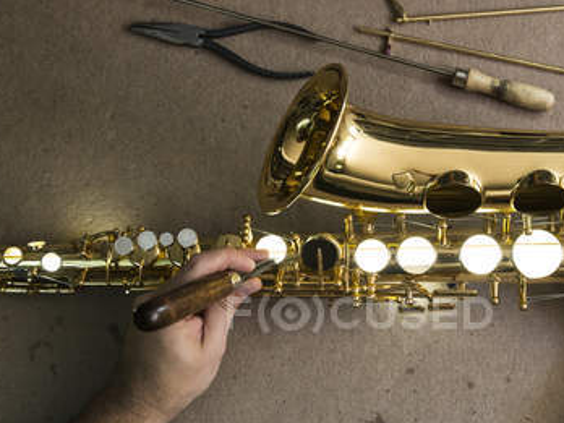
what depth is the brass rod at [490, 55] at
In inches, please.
27.7 inches

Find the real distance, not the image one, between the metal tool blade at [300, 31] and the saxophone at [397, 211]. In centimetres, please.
21.4 centimetres

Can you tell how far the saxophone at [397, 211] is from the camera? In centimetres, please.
61.3 centimetres

